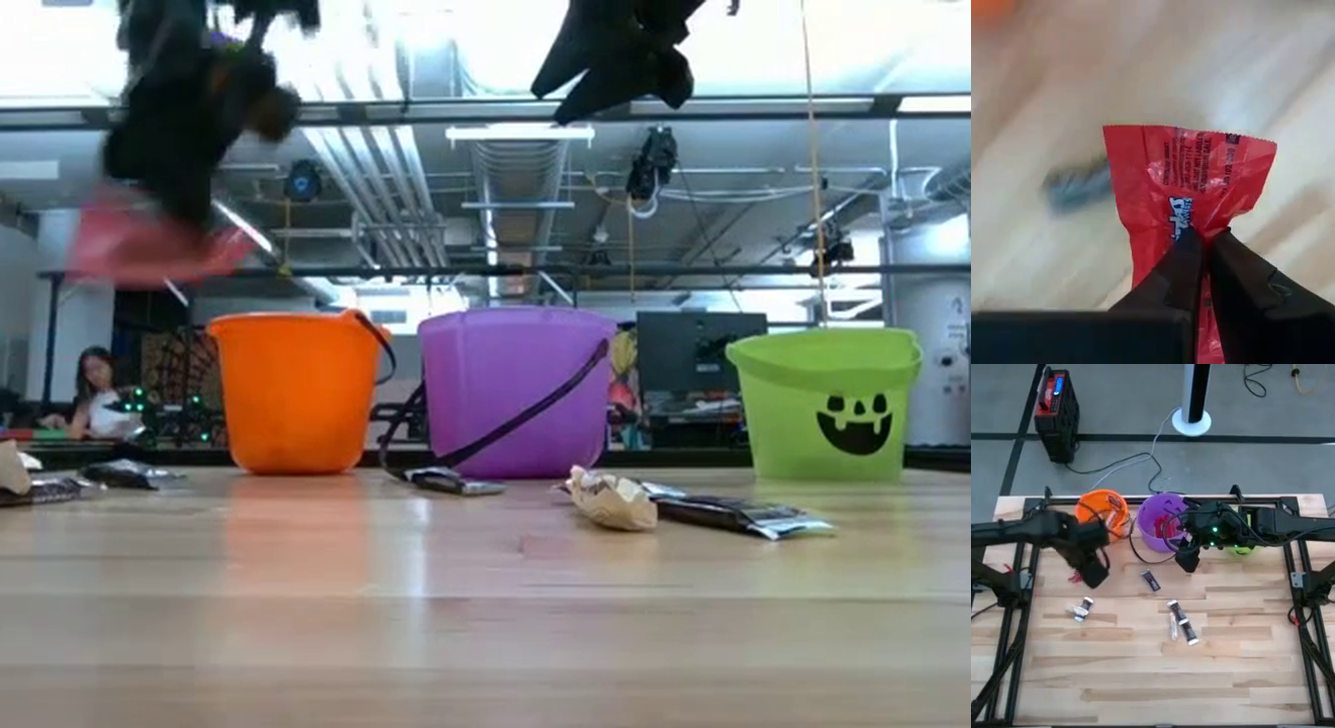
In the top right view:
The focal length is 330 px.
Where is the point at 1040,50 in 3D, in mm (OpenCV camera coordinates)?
(-76, -90, 228)

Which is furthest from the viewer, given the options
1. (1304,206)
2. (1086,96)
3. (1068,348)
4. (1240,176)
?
(1304,206)

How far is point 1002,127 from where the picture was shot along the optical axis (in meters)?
0.239

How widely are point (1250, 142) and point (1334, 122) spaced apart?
0.620 ft

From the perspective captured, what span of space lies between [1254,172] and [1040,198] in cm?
19.6

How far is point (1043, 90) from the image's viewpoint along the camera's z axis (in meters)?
0.234

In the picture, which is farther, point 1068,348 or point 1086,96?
point 1086,96

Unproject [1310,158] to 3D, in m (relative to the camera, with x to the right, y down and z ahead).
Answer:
(0.122, -0.018, 0.247)

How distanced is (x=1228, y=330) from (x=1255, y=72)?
0.200 m

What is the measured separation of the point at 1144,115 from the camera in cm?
23.8

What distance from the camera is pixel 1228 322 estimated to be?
0.253 ft

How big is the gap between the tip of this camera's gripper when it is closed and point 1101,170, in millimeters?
152

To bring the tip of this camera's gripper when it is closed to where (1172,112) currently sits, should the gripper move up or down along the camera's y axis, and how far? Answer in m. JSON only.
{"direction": "up", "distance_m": 0.070}

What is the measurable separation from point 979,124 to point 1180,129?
0.195 meters

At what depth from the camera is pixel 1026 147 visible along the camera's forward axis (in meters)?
0.243

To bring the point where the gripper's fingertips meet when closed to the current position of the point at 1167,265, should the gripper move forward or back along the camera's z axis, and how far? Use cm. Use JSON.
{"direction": "back", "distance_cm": 3.1}

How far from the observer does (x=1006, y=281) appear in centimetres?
26.8

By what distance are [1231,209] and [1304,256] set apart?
0.673 ft

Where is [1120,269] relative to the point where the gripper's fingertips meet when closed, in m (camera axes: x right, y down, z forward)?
(-0.044, 0.051, 0.158)

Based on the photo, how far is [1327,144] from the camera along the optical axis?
0.801ft

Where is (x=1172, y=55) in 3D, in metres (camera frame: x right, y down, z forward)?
(0.014, -0.089, 0.229)

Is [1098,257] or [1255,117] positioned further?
[1098,257]

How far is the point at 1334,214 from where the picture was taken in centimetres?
25.8

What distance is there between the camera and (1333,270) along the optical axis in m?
0.270

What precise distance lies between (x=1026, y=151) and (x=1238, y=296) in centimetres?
21.2

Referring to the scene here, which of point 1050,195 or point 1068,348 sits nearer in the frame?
point 1068,348

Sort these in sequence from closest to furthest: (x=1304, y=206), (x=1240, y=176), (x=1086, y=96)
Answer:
(x=1240, y=176) → (x=1086, y=96) → (x=1304, y=206)
